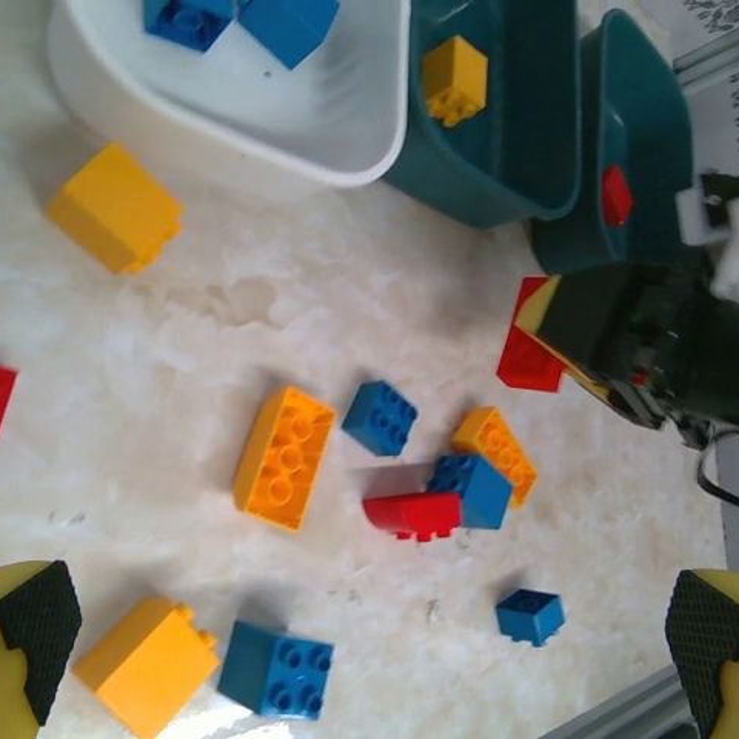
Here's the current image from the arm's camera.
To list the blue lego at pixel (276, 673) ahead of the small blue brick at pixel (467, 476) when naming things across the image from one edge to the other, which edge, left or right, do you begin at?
left
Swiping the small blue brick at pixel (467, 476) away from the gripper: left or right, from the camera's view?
right
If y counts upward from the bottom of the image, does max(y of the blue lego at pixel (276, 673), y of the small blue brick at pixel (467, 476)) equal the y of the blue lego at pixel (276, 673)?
no
